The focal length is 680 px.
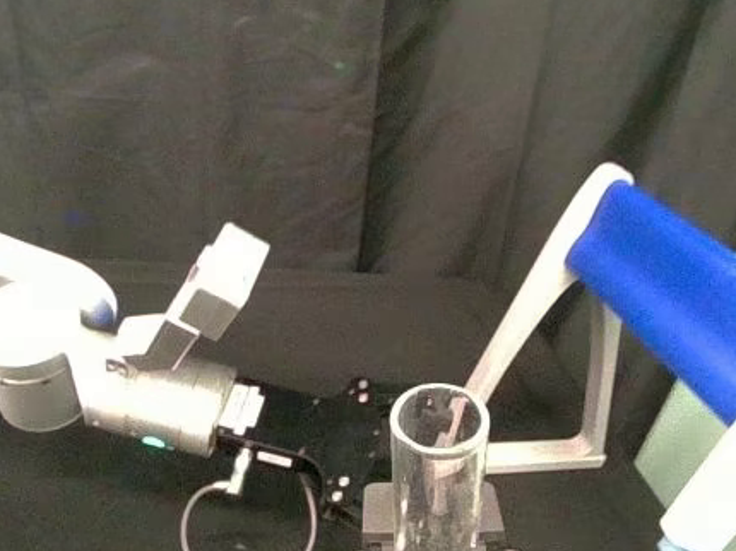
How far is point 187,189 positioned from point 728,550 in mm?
839

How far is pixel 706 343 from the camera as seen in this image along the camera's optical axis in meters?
0.356

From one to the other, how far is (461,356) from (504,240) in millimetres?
212

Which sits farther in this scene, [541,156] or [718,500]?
[541,156]

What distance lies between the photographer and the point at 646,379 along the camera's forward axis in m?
0.967

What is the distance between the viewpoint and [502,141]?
2.661 feet

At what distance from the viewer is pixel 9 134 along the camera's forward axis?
29.29 inches

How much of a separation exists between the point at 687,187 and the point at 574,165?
0.145 meters

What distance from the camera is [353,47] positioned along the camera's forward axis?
728mm

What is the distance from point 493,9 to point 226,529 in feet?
1.932

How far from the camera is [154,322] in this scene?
374 millimetres

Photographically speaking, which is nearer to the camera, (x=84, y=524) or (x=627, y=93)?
(x=84, y=524)

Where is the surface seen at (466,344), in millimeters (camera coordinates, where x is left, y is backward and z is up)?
(-111, -757, -78)

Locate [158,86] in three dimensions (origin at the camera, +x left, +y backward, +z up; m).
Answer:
(0.226, -0.732, 0.204)

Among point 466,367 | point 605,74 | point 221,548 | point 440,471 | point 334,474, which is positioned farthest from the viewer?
point 605,74

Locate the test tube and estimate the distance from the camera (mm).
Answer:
[437, 507], 144 mm

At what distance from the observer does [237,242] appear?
31.5cm

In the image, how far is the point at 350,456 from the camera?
0.407 m
